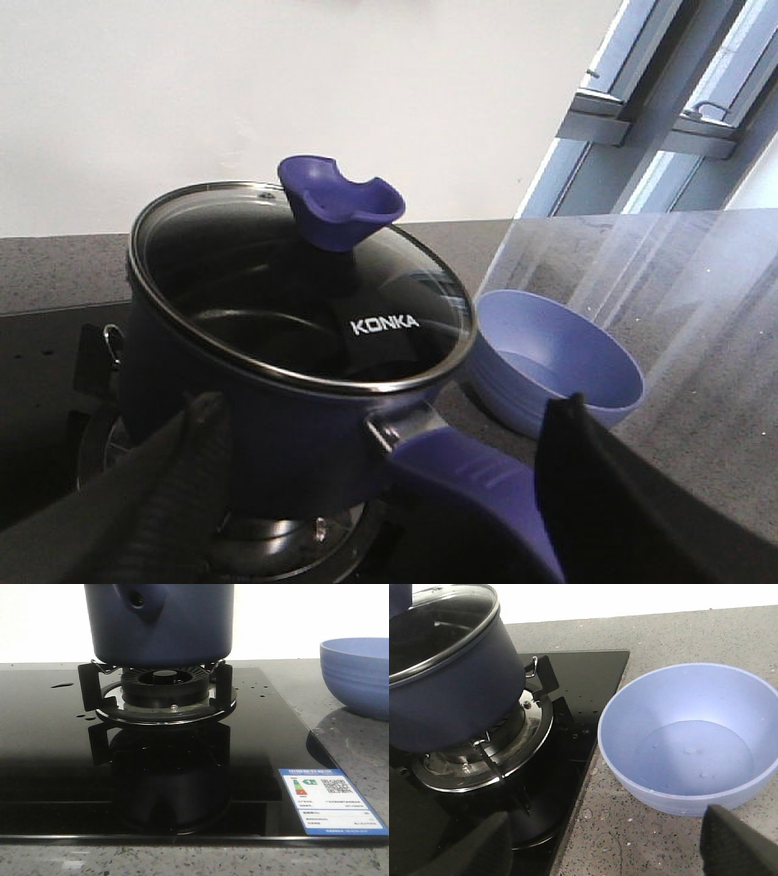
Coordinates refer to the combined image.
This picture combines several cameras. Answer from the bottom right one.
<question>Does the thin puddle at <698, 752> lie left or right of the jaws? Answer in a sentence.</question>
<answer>In this image, the thin puddle at <698, 752> sits on the gripper's right.</answer>
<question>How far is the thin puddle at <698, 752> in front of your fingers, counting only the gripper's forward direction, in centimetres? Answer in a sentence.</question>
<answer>Looking down the gripper's axis, the fingertips are behind the thin puddle at <698, 752> by 19.8 centimetres.</answer>
